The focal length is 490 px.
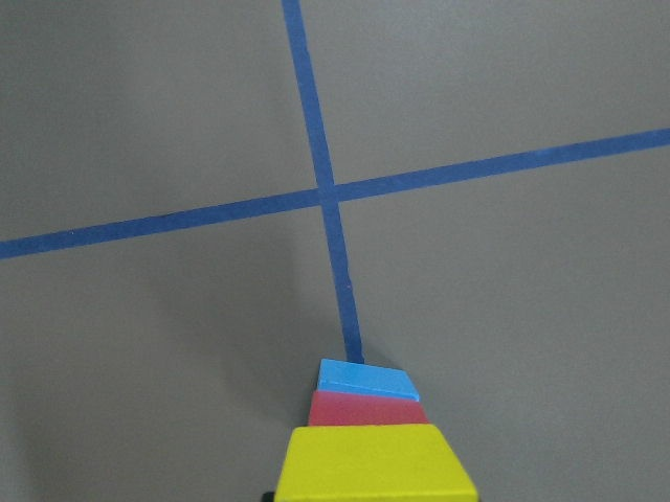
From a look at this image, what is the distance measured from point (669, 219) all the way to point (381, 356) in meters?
0.186

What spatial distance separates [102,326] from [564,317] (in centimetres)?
26.7

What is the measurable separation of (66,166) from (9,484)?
0.188 m

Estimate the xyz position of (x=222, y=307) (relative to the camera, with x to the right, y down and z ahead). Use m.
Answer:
(-0.065, 0.032, 0.280)

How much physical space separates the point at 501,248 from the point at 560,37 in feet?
0.415

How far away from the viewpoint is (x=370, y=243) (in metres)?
0.280

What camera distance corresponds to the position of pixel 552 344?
28.2cm

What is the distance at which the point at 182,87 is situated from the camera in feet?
0.909

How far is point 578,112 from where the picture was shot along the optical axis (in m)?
0.280

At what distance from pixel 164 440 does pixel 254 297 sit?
98 mm

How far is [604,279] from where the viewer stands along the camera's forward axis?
281mm

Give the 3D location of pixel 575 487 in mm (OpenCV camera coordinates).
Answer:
(141, 138, 283)

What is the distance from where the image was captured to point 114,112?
277 mm

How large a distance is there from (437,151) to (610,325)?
0.470ft

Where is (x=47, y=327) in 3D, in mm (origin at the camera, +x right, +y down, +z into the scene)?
(-165, 43, 279)

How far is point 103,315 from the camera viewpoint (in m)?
0.279

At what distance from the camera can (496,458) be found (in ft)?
0.928

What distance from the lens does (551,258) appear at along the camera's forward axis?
11.07 inches
